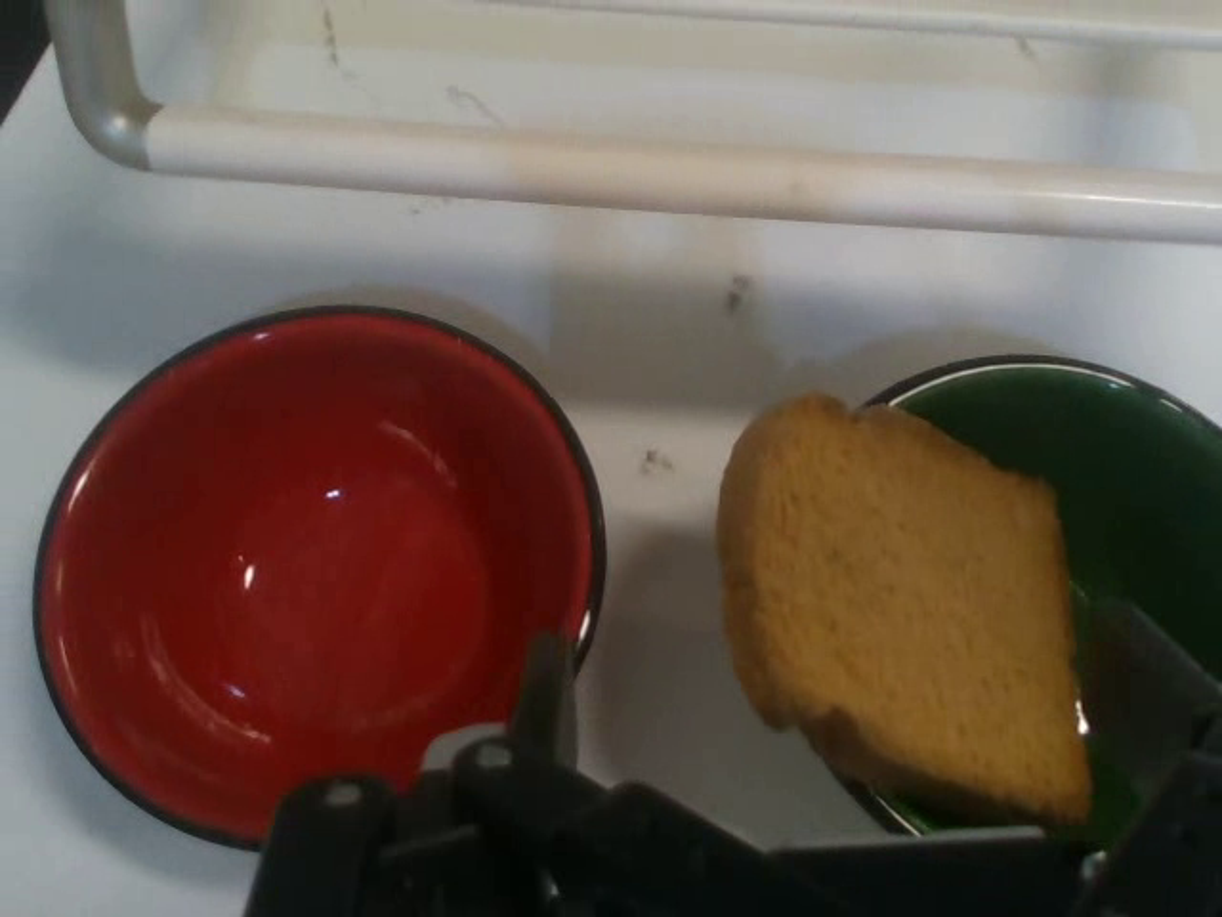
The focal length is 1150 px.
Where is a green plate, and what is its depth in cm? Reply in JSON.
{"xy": [1127, 459], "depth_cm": 34.5}
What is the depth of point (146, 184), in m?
0.43
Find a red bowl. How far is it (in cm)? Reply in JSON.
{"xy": [316, 566], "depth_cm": 37.3}
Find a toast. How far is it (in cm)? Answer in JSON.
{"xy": [898, 604], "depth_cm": 29.6}
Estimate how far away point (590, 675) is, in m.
0.37
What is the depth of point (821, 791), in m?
0.36
